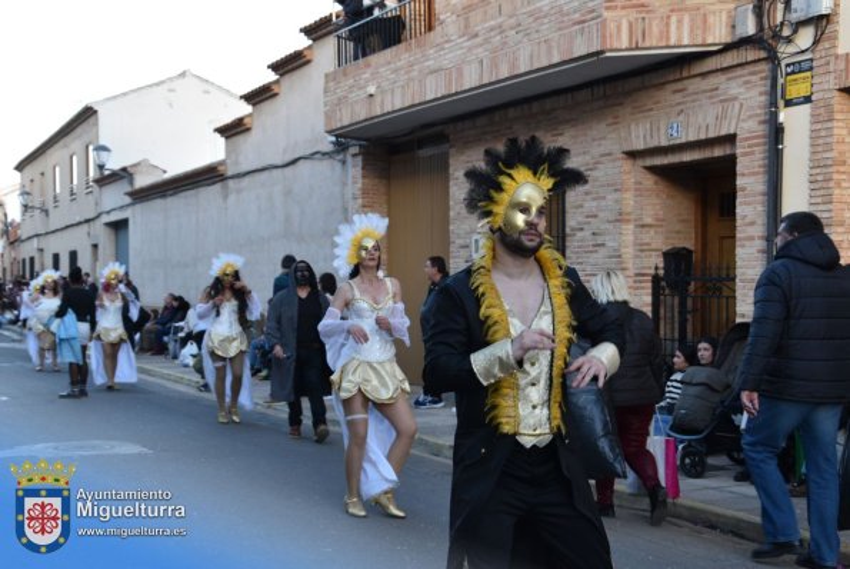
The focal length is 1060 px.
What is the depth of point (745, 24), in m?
10.297
